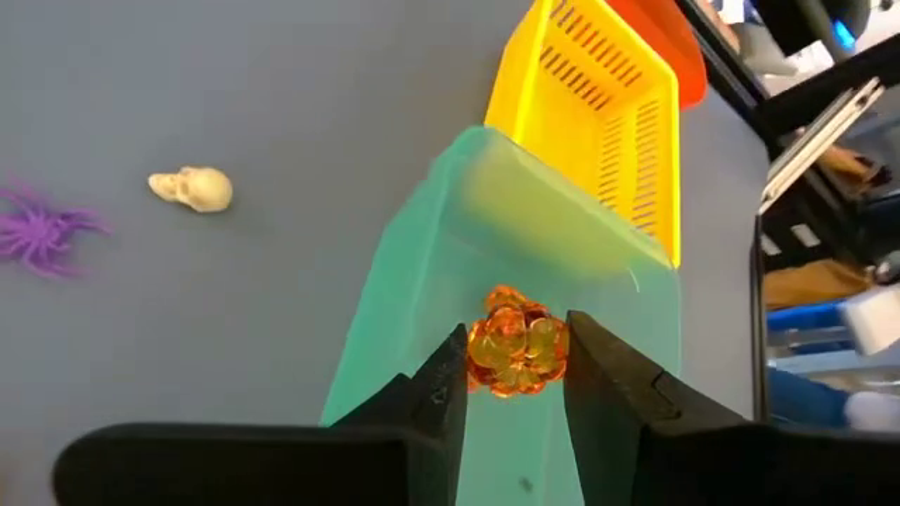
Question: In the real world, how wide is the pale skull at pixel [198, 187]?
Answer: 1.3 cm

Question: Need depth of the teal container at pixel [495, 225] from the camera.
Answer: 21.7 cm

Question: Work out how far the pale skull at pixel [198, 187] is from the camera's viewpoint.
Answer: 15.5 cm

